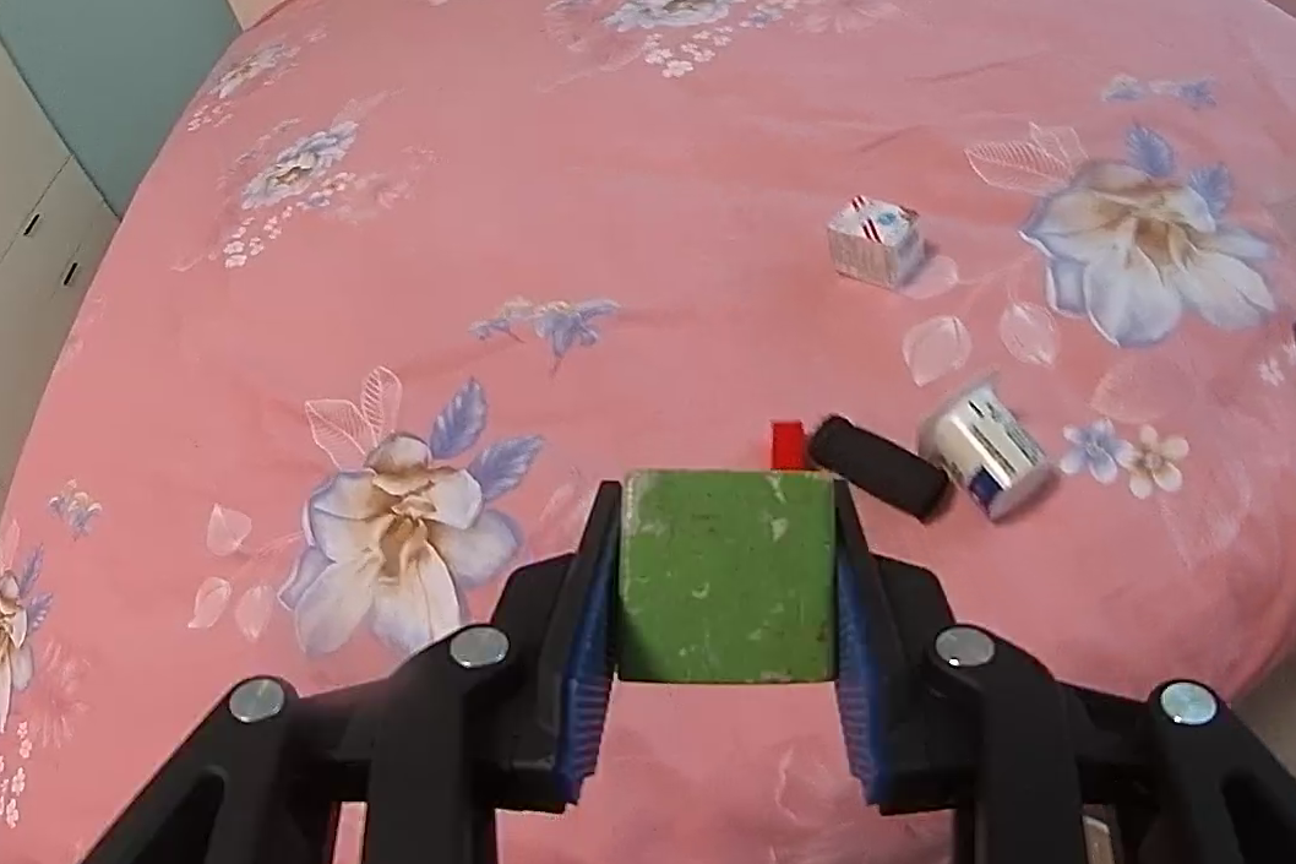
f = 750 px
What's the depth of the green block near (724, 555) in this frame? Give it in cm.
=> 9.5 cm from the camera.
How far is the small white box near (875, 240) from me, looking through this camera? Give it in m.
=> 0.522 m or so.
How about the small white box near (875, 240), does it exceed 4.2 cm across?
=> yes
